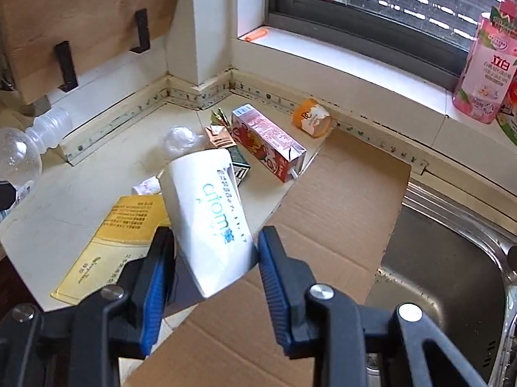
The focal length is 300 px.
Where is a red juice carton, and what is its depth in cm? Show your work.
Pixel: (265, 142)
Opposite edges: (232, 112), (301, 172)
Size in the image = sqrt((301 - 232)**2 + (172 - 112)**2) = 91 px
Physical size ~ 14.5 cm
Depth = focal length * physical size / size in the image = 300 * 14.5 / 91 = 47.8 cm
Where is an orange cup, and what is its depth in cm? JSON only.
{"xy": [310, 117], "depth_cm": 50.2}
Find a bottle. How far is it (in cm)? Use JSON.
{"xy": [11, 157], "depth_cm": 16.8}
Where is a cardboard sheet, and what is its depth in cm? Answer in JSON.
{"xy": [337, 211], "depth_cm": 39.9}
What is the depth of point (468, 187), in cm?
40.5
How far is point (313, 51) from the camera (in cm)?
54.2
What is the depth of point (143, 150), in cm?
51.4
